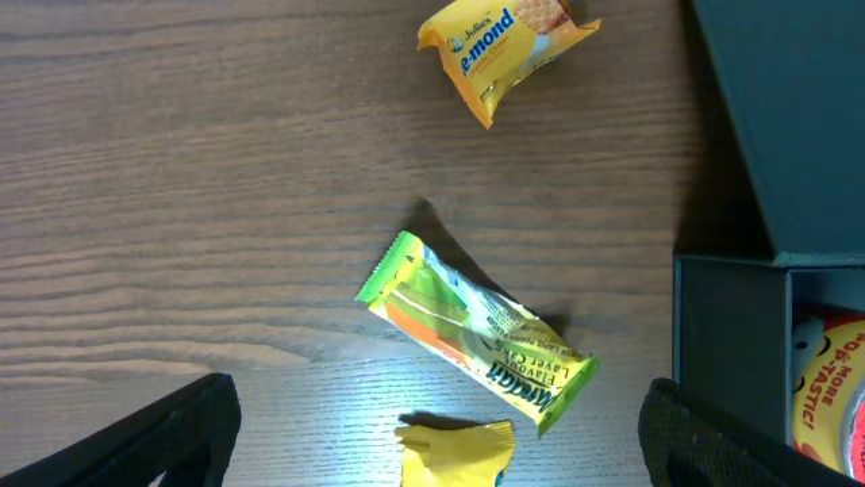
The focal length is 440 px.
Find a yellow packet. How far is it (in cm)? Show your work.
Pixel: (452, 459)
Edges: (403, 458), (511, 453)
Span in the image = √((511 - 403)² + (458 - 453)²) = 108 px
Actual span ≈ 5.7 cm
Distance from the camera = focal length · actual span / span in the image = 440 · 5.7 / 108 = 23.2 cm
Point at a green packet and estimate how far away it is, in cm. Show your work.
Pixel: (473, 326)
Edges: (382, 260), (572, 400)
Span in the image = √((572 - 382)² + (400 - 260)²) = 236 px
Actual span ≈ 11.7 cm
Distance from the camera = focal length · actual span / span in the image = 440 · 11.7 / 236 = 21.8 cm
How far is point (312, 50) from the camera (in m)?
0.25
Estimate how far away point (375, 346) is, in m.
0.25
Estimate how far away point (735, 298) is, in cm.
18.8
